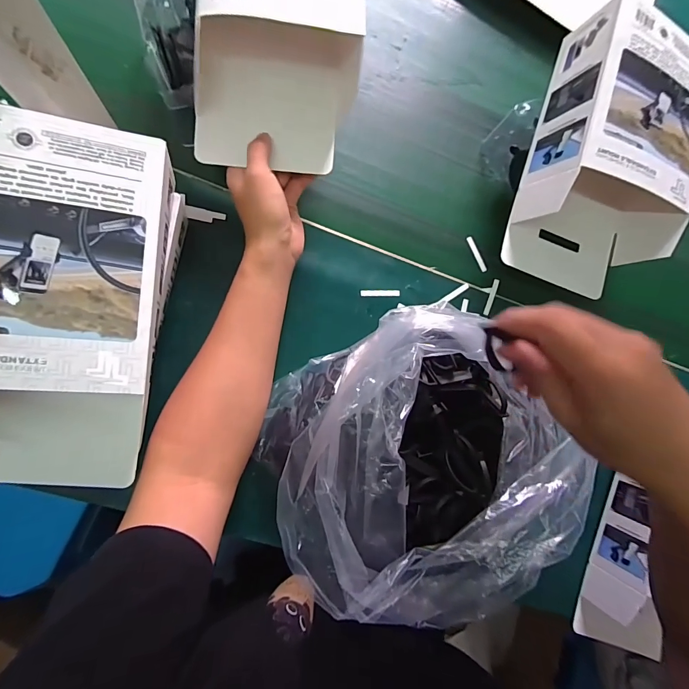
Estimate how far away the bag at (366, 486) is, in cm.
33.6
